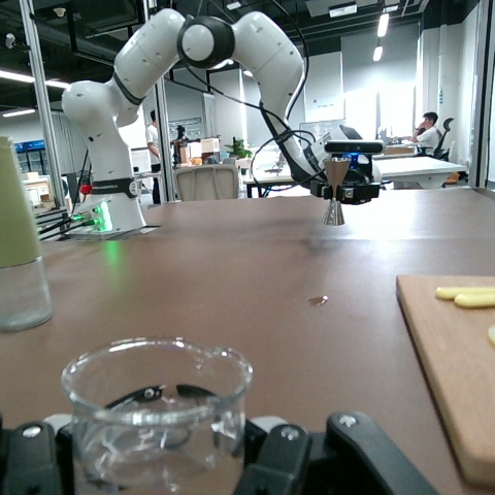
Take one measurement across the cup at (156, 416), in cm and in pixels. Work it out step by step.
Real size ≈ 4.9 cm
Opposite edges: (73, 416), (244, 416)
Size in the image = 244 - 73 = 171 px
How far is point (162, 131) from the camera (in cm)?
170.4
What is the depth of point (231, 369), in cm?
18.5
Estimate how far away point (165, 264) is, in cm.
74.7
